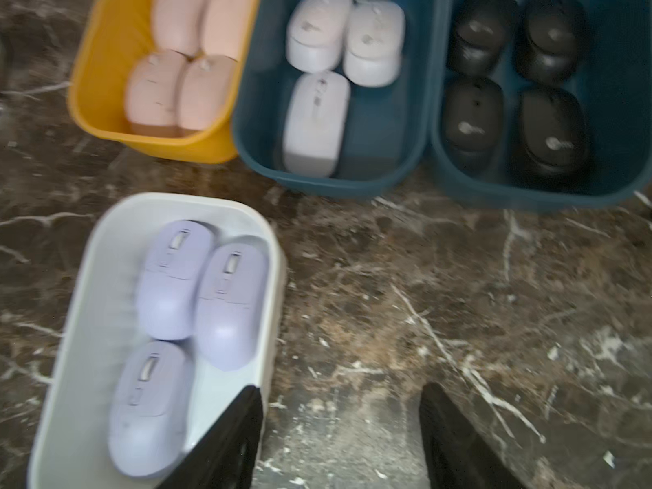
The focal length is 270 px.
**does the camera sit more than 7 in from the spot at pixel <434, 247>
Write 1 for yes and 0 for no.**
1

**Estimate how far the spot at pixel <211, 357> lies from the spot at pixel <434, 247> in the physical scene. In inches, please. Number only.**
9.0

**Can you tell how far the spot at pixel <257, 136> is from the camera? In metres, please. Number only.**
0.263

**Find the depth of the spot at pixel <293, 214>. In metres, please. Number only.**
0.288

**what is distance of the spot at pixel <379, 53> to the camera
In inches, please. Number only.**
10.6

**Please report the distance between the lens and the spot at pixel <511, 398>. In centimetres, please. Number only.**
23.2

